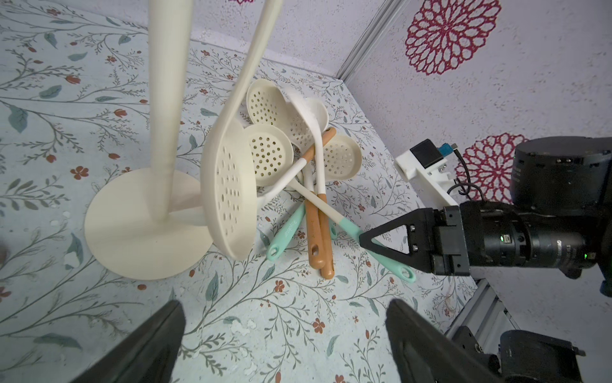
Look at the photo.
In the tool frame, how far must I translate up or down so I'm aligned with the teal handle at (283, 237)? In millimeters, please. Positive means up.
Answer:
-111
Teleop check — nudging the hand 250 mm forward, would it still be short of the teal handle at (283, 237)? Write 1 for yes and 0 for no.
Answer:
0
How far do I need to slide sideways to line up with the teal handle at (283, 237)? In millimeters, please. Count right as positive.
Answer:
-11
